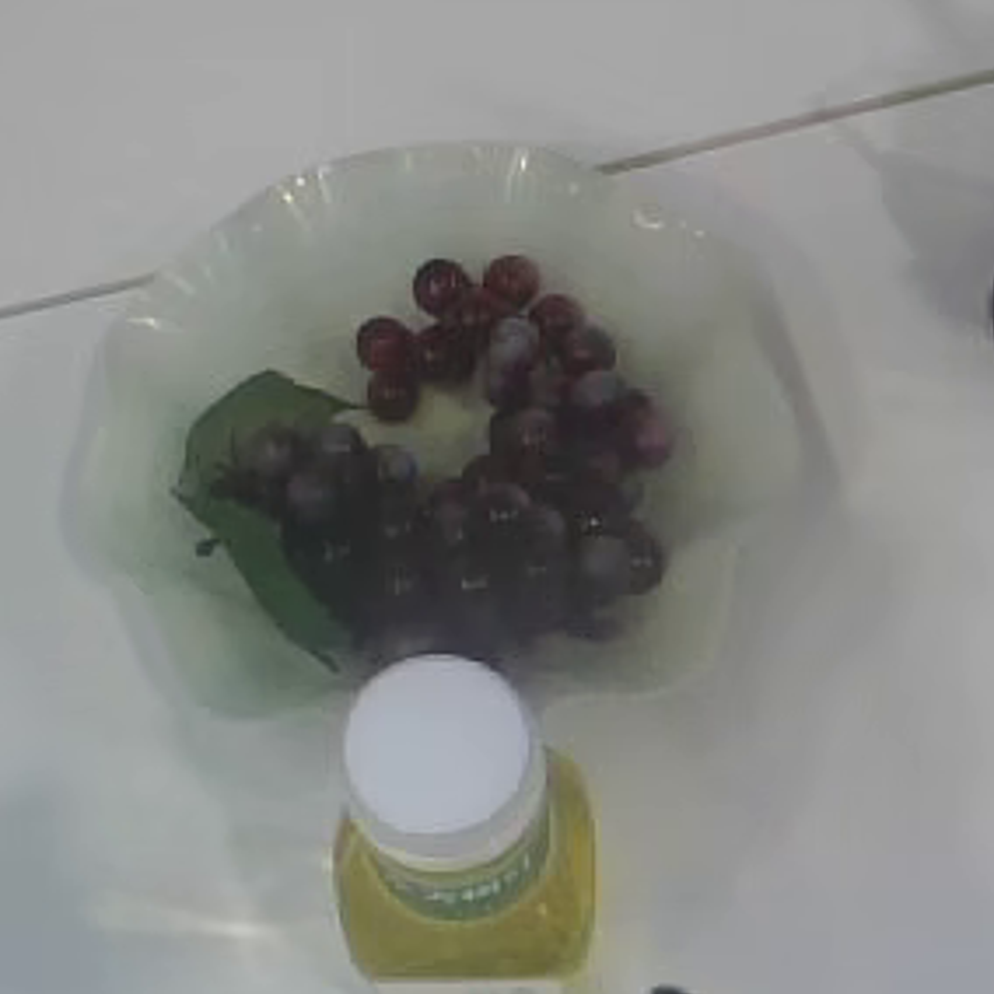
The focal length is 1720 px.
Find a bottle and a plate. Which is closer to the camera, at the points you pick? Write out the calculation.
Bottle: at (467, 834), depth ≈ 33.2 cm
Plate: at (316, 257), depth ≈ 58.6 cm
Comparison: 33.2 < 58.6
Closer: bottle
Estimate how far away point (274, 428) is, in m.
0.534
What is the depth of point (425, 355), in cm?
57.6
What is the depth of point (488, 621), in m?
0.510
